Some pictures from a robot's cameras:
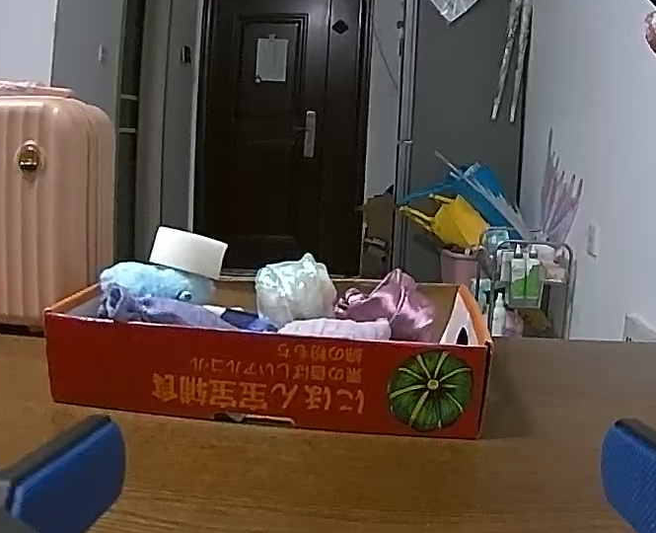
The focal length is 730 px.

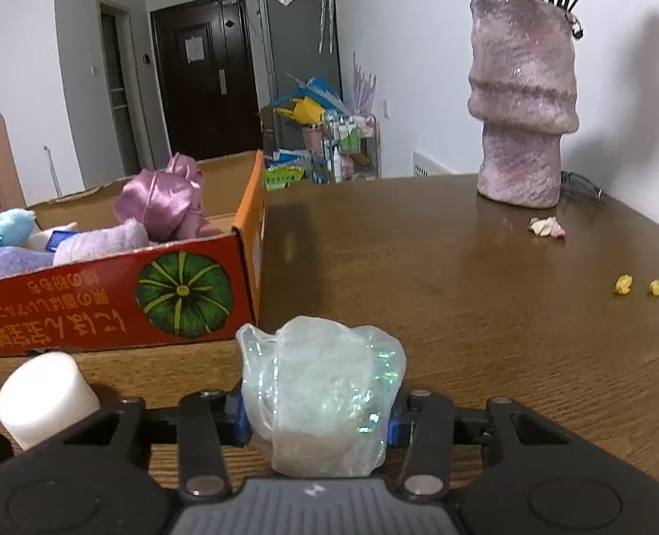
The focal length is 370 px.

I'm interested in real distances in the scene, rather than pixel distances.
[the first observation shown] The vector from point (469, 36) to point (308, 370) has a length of 2.94 m.
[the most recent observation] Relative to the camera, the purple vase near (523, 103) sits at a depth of 0.33 m.
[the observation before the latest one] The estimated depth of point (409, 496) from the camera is 0.43 m.
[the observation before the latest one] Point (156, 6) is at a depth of 4.27 m.
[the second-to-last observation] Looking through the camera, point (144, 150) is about 4.31 m away.
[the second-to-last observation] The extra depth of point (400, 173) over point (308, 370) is 2.82 m.
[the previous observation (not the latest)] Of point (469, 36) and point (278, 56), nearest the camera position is point (469, 36).
